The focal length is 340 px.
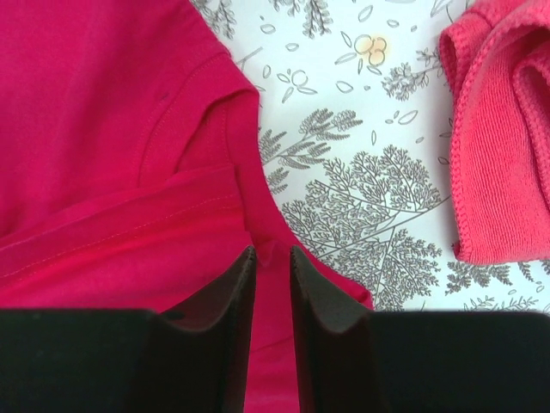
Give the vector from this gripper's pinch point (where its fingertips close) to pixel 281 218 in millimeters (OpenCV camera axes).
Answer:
(5, -15, 38)

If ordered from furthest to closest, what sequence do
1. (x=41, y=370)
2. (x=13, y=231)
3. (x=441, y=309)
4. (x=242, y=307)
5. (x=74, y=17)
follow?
(x=441, y=309)
(x=13, y=231)
(x=74, y=17)
(x=242, y=307)
(x=41, y=370)

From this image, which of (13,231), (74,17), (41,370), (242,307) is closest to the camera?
(41,370)

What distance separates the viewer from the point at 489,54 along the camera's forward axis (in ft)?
0.460

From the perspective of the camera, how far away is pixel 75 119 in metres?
0.175

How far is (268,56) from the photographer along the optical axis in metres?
0.175

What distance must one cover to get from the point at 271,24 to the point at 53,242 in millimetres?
167

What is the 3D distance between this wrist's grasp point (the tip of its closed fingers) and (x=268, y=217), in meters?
0.041

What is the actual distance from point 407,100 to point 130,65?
5.76 inches

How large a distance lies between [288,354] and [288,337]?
0.45 inches

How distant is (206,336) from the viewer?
2.12 inches

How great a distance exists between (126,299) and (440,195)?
0.625ft

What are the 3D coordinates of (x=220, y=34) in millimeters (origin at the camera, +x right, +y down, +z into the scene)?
(-28, -90, 173)

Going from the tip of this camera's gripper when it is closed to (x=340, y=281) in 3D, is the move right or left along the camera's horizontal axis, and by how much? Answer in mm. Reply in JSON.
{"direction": "right", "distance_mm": 41}

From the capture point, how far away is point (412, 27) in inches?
6.71

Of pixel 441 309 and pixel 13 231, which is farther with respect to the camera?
pixel 441 309

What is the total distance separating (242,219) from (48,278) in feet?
0.382

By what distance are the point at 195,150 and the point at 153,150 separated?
0.88 inches

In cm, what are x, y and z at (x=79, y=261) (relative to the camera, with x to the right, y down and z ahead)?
(-11.0, 2.9, 18.9)

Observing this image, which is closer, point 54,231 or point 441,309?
point 54,231

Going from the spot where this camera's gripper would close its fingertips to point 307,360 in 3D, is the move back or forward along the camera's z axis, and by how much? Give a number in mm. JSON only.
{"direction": "back", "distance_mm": 68}

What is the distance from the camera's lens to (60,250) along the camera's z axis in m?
0.188

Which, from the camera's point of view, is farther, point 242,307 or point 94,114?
point 94,114

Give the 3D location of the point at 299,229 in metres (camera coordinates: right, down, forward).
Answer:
(0.014, 0.011, 0.201)

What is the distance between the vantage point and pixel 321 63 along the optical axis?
0.176 metres

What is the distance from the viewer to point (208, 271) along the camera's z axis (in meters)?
0.190

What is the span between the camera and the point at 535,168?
16.9 cm
